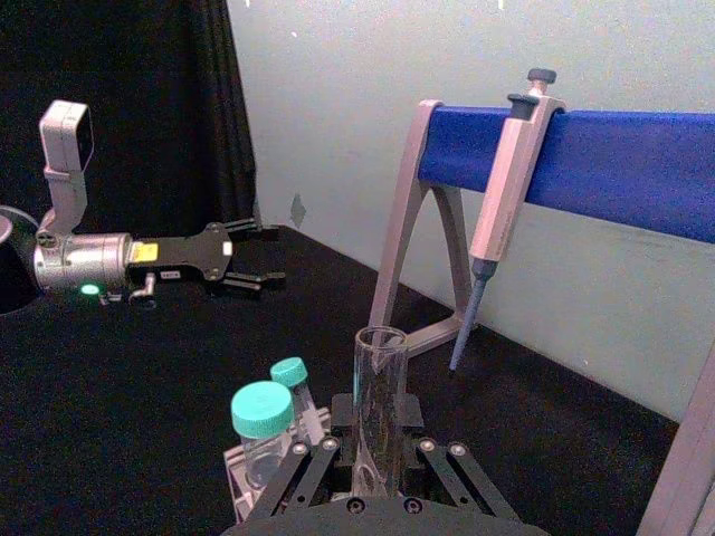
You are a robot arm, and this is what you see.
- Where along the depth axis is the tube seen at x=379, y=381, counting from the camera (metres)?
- 0.137m.
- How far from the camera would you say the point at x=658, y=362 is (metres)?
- Maybe 0.401m.
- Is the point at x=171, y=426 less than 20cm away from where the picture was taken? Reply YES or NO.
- NO
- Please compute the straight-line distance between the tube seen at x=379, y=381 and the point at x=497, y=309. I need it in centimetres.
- roughly 43.6cm
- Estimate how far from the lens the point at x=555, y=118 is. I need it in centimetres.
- 30.7cm or so.
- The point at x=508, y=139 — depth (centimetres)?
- 30.4cm or so.
